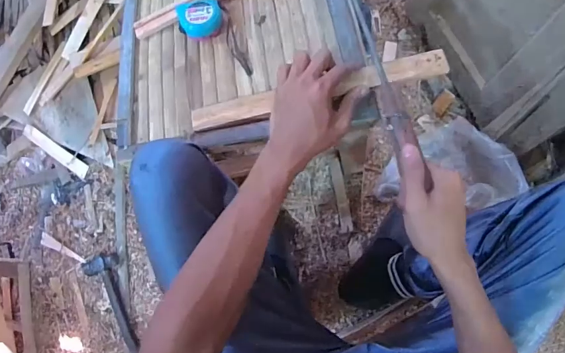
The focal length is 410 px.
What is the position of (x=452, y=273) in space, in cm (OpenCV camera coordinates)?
(15.6, 9.5, 35.3)

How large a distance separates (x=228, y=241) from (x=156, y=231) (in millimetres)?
95

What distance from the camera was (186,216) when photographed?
0.405 meters

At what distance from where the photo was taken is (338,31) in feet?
1.651

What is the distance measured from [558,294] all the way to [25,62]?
4.212ft

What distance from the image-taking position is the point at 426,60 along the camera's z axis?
45.7cm

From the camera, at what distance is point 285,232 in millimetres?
805

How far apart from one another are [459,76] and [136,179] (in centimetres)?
66.8

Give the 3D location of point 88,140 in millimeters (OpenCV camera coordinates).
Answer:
(-465, -73, 896)

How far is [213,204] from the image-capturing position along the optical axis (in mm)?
421

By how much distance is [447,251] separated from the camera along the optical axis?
0.351 meters

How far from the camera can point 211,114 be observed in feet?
1.587

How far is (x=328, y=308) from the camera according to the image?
785 mm

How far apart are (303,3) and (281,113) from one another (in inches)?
7.35

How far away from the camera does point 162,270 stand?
41.8cm

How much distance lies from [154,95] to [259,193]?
236 millimetres

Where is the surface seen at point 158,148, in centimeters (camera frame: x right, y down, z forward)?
(-13.2, -2.7, 41.6)
